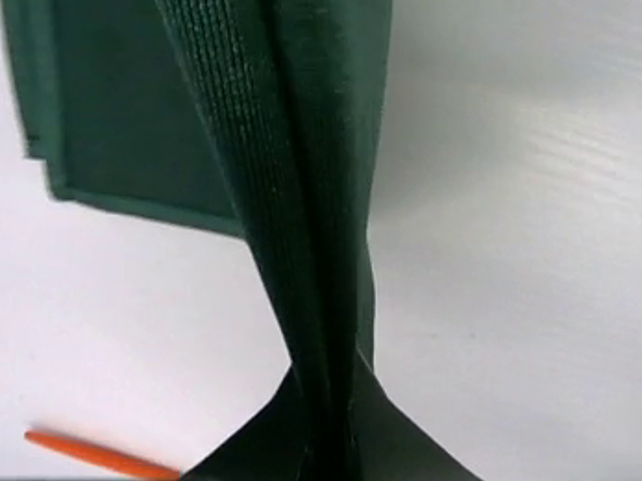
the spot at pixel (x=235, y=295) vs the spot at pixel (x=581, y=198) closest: The spot at pixel (x=581, y=198).
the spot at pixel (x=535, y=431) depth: 251 mm.
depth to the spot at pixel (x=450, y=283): 232 mm.
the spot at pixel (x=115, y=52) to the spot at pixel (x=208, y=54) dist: 138 mm.
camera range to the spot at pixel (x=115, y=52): 221 mm.
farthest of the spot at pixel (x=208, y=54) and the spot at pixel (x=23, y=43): The spot at pixel (x=23, y=43).
